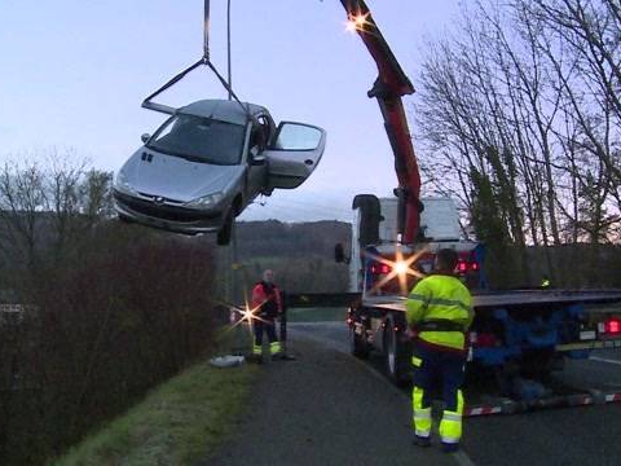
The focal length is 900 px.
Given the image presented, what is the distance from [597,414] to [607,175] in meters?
24.5

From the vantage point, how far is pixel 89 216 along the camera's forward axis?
30627 mm

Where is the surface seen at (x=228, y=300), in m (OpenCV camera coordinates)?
(-1.55, 1.28, 16.90)

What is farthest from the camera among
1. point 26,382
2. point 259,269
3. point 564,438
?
point 259,269

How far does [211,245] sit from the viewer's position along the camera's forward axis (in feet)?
70.4

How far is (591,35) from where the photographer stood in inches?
1183

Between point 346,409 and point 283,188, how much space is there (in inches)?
156

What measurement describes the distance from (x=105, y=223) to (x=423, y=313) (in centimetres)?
2082

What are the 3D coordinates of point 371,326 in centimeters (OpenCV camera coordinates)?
(104, 159, 1521)

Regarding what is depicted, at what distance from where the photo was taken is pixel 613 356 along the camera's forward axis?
16.6m

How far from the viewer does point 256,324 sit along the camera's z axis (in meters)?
16.6

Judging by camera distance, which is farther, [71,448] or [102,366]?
[102,366]

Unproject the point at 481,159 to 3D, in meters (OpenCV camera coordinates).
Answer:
(7.33, -3.13, 38.37)

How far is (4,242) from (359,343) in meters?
9.57

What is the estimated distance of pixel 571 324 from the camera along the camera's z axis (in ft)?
35.3

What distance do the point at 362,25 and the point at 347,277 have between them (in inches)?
297

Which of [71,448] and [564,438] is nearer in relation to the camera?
[564,438]

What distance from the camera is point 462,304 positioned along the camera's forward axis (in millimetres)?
8267

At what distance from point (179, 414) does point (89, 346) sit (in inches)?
250

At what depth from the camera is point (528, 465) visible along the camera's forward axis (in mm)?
7520

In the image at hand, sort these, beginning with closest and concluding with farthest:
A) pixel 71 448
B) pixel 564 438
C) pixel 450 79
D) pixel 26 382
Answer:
pixel 564 438 → pixel 71 448 → pixel 26 382 → pixel 450 79

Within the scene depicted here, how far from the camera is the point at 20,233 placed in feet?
86.4
